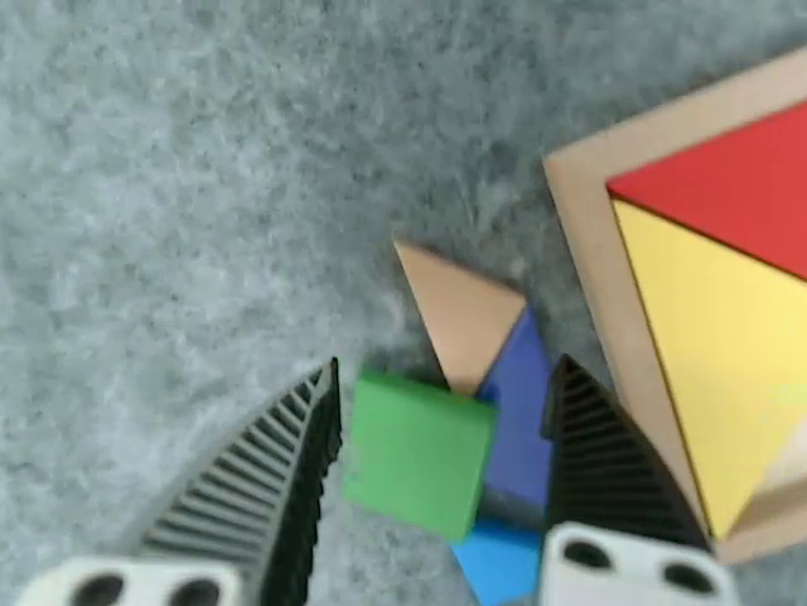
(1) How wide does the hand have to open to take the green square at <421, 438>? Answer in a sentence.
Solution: A grasp on the green square at <421, 438> requires a jaw opening of about 1.3 inches.
